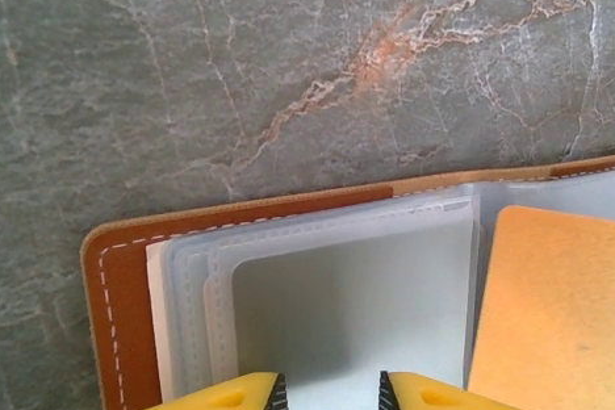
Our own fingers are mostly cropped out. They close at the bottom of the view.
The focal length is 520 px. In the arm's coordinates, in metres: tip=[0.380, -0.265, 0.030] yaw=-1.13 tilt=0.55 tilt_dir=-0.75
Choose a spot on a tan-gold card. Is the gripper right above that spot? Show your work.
Tan-gold card: pixel (576, 322)
Spot straight below the gripper: (306, 369)
Error right in the image ≈ 0.044 m
Error up in the image ≈ 0.010 m
Image right, in the arm's axes = (cos(yaw), sin(yaw)) = (cos(-1.13), sin(-1.13)) = (0.427, -0.904)
Image up, in the arm's axes = (-sin(yaw), cos(yaw)) = (0.904, 0.427)
Move = error right · image right + error up · image up = 0.044 · (0.427, -0.904) + 0.010 · (0.904, 0.427) = (0.028, -0.036) m
Target = tip + move = (0.380, -0.265) + (0.028, -0.036) = (0.408, -0.301) m
Distance to move = √(0.028² + (-0.036)²) = 0.046 m
Lined up (within 0.02 m)? 0.046 ≥ 0.02, so no
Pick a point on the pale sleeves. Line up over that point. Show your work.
Pale sleeves: pixel (346, 295)
Spot straight below the gripper: (306, 369)
Error right in the image ≈ 0.008 m
Error up in the image ≈ 0.014 m
Image right, in the arm's axes = (cos(yaw), sin(yaw)) = (cos(-1.13), sin(-1.13)) = (0.427, -0.904)
Image up, in the arm's axes = (-sin(yaw), cos(yaw)) = (0.904, 0.427)
Move = error right · image right + error up · image up = 0.008 · (0.427, -0.904) + 0.014 · (0.904, 0.427) = (0.016, -0.001) m
Target = tip + move = (0.380, -0.265) + (0.016, -0.001) = (0.396, -0.266) m
Distance to move = √(0.016² + (-0.001)²) = 0.016 m
Lined up already (within 0.02 m)? 0.016 < 0.02, so yes
